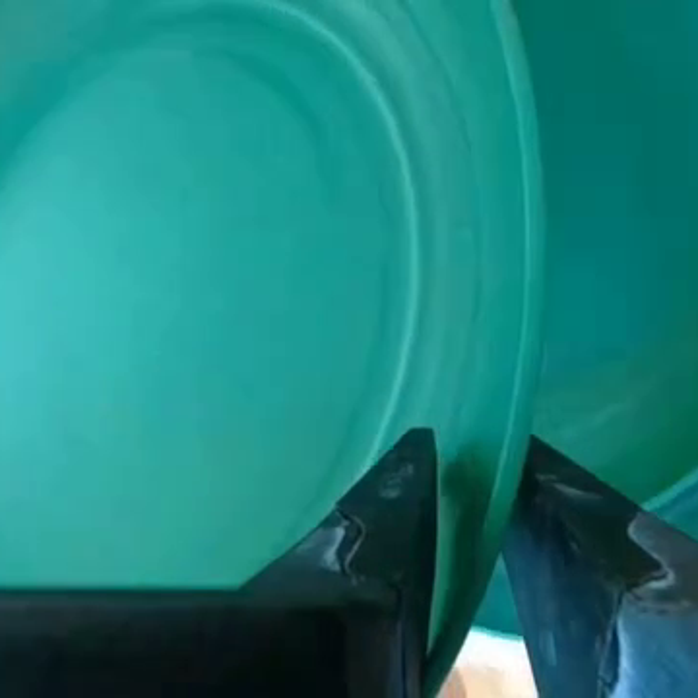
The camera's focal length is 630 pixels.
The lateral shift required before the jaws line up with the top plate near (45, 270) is 12 centimetres to the left.
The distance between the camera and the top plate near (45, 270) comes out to 18 centimetres.
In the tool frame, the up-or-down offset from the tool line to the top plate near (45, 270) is 1 centimetre up.
